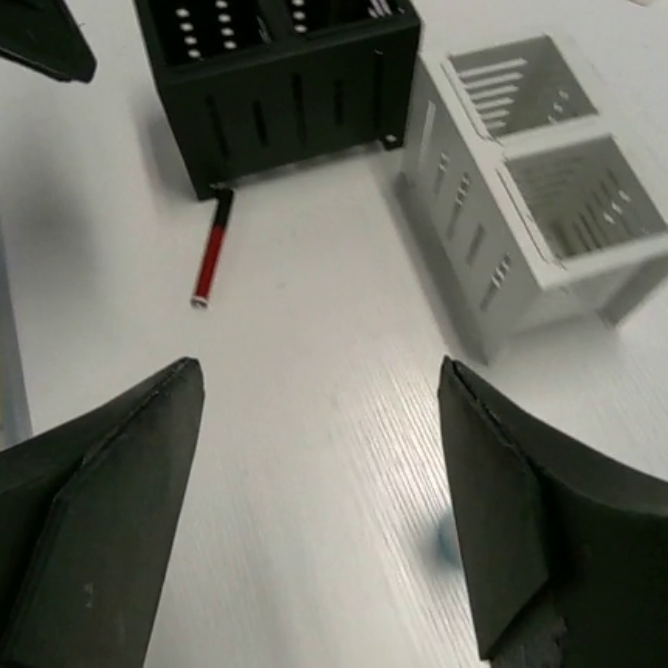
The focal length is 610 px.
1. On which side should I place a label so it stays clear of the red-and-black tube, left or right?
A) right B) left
A
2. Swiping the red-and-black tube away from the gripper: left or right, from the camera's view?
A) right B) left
B
